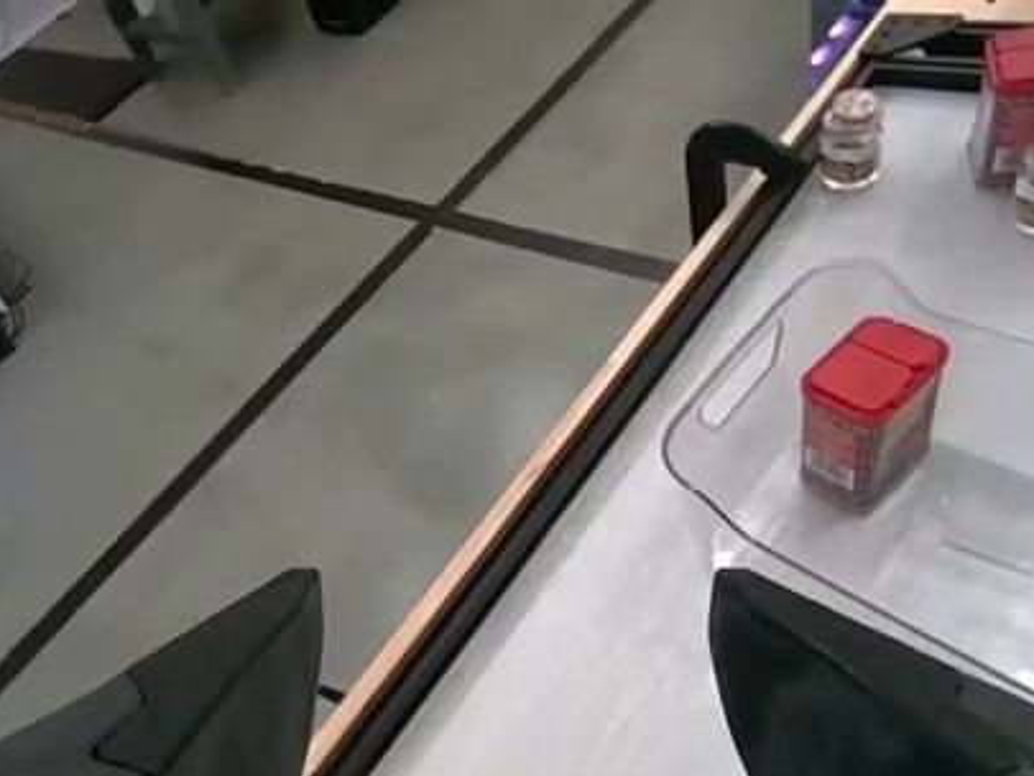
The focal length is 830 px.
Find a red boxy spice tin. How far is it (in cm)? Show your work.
Pixel: (871, 379)
Opposite edges: (845, 504), (886, 320)
Size in pixels = √((886 - 845)² + (504 - 320)²) = 189 px
True size ≈ 10.3 cm
Depth = focal length · true size / size in pixels = 830 · 10.3 / 189 = 45.2 cm
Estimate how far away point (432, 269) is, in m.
2.239
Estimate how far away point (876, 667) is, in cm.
7.6
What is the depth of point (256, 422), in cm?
206.7
